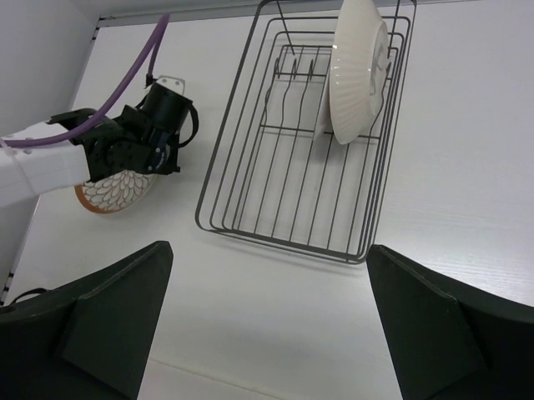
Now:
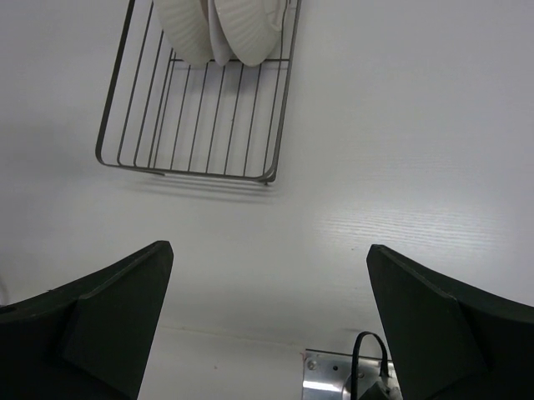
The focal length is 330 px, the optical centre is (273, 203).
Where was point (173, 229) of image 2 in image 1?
[251, 290]
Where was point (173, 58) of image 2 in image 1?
[264, 124]
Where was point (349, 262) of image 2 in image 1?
hidden
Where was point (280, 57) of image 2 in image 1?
[370, 134]
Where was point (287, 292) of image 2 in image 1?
[365, 371]
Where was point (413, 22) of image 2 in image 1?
[509, 110]
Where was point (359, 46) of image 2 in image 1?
[451, 129]
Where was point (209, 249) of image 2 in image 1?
[286, 315]
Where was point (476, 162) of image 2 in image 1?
out of view
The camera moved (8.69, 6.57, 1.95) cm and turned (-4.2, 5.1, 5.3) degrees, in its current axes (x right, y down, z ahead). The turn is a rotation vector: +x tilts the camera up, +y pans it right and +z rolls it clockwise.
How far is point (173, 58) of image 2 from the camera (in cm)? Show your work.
Same point in image 1: (264, 124)
Lens distortion: small
With the camera's turn undone = (264, 124) rotated by (4.2, -5.1, -5.3) degrees = (225, 100)
Parallax in x = 225 - 173 = 52 px
Pixels from centre = 225 - 273 = -48 px
Depth = (focal length * move right - pixels from centre * move ahead) / parallax = (330 * 8.69 - (-48) * 1.95) / 52 = (2867.7 - (-93.6)) / 52 = 2961.3 / 52 = 56.9 cm
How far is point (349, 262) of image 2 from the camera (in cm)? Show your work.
Same point in image 1: hidden, so can't triangulate
Depth: about 45.1 cm
